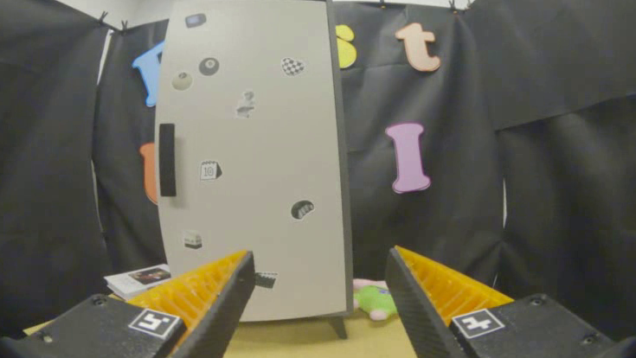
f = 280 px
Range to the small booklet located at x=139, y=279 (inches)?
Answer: 26.3
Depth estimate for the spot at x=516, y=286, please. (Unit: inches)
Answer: 35.2
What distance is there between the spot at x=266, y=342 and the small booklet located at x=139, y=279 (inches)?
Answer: 17.0
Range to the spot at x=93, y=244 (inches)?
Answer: 35.2
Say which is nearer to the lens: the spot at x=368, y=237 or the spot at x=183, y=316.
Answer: spot at x=183, y=316
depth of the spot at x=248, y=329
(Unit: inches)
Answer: 25.2
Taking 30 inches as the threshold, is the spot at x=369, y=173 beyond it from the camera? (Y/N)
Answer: Y.
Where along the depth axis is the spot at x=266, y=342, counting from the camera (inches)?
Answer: 22.9
